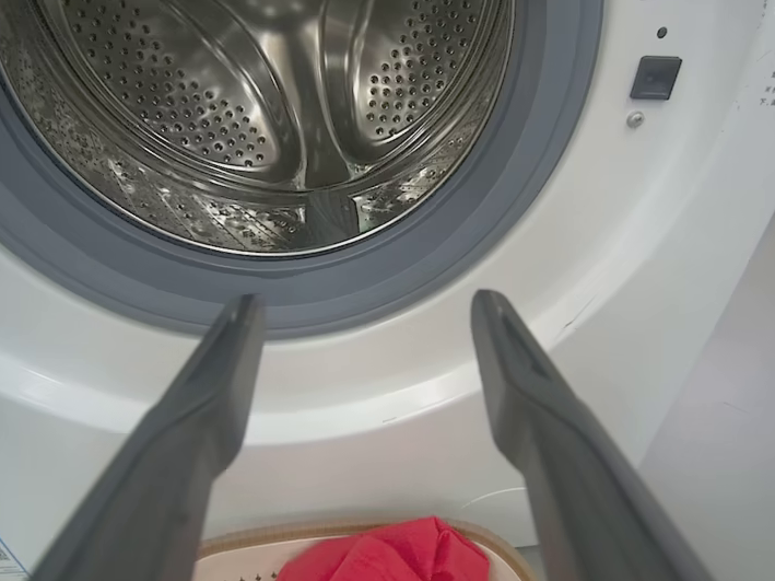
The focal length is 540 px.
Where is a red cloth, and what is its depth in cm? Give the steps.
Pixel: (402, 573)
Edge pixels: (280, 572), (488, 572)
Apparent size = 488 - 280 = 208 px
True size: about 15.0 cm
Distance from the camera = focal length * true size / apparent size = 540 * 15.0 / 208 = 38.9 cm
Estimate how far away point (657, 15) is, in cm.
25.8
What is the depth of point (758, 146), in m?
0.284
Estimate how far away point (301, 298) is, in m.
0.347
